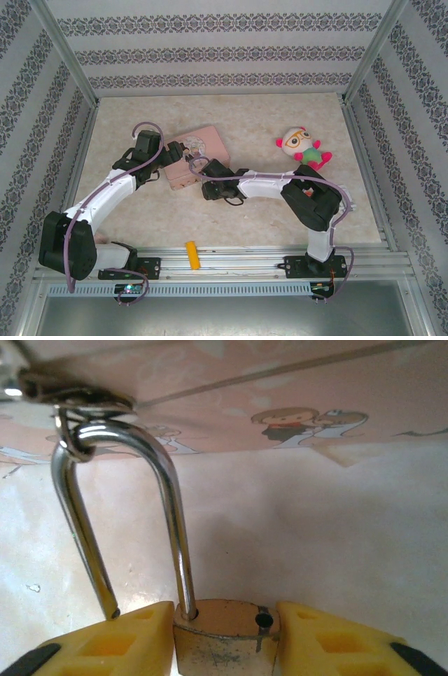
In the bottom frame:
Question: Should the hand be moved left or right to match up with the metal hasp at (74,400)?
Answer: left

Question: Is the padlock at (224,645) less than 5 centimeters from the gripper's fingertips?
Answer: yes

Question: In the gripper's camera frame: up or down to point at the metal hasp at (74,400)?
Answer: up

